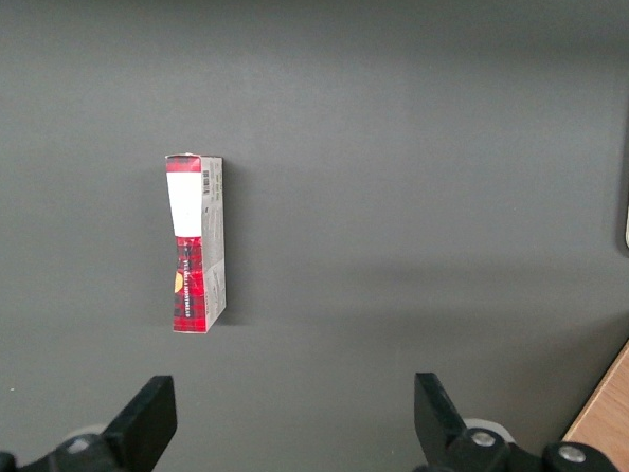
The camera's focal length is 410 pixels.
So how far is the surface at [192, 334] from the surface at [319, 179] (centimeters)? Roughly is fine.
The real-world distance between the surface at [192, 334] and the surface at [319, 179] is approximately 28cm.
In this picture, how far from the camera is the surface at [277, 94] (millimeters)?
The range from the camera to the surface at [277, 94] is 509mm.
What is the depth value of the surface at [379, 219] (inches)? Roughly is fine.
The z-distance from the camera to the surface at [379, 219] is 21in.
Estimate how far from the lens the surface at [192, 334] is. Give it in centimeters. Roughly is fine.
The range from the camera to the surface at [192, 334] is 57cm.
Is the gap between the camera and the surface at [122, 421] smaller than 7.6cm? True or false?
false
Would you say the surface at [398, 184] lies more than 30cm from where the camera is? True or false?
true
